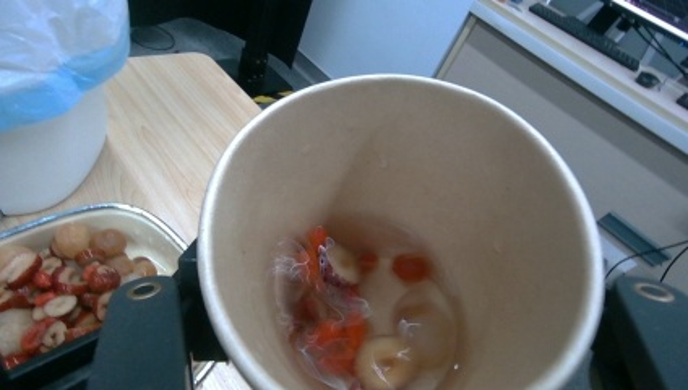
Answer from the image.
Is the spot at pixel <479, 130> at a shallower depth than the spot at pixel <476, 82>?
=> Yes.
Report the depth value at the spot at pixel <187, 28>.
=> 169.9 centimeters.
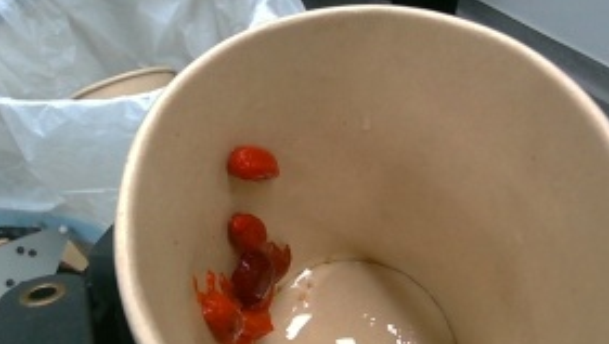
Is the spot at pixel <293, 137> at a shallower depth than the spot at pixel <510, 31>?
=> Yes.
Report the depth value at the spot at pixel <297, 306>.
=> 15.7 centimeters.
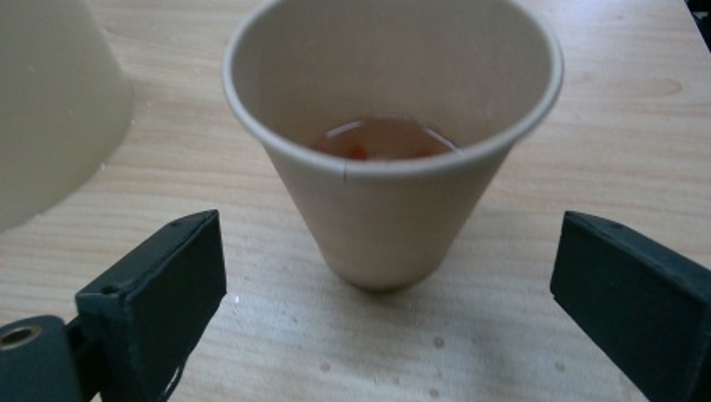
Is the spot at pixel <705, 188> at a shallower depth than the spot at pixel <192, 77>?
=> Yes.
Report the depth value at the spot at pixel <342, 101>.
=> 12.9 centimeters.
